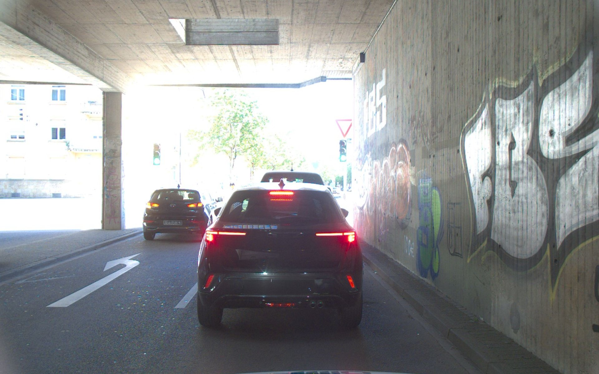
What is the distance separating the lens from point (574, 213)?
12.7 feet

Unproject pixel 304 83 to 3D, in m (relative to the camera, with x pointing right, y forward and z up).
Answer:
(0.01, 17.43, 3.30)

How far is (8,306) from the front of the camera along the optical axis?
246 inches

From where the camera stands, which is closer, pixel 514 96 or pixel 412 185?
pixel 514 96

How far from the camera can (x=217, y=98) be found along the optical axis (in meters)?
54.7

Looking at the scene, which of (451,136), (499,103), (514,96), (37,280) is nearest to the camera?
(514,96)

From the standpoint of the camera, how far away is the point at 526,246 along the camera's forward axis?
4613 millimetres

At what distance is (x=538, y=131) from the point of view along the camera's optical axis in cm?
444

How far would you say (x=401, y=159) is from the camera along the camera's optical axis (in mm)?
9525

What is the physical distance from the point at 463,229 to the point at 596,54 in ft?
9.81

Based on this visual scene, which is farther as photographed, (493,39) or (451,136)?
(451,136)

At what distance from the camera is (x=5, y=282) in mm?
7631

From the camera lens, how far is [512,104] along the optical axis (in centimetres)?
492

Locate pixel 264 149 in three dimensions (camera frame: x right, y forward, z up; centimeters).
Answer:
(-484, 6122, 405)

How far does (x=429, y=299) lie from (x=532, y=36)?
3.41 metres

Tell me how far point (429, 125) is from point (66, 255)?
742 centimetres

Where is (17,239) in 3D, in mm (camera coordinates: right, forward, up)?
(-7827, 13760, -1437)

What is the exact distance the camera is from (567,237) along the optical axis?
3955 mm

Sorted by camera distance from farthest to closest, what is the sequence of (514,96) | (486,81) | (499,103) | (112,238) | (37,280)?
(112,238) > (37,280) > (486,81) > (499,103) > (514,96)

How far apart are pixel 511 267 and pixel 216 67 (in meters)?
11.7

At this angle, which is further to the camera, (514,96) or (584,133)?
(514,96)

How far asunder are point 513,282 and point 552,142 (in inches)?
55.6

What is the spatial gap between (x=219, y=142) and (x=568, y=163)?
5135 centimetres
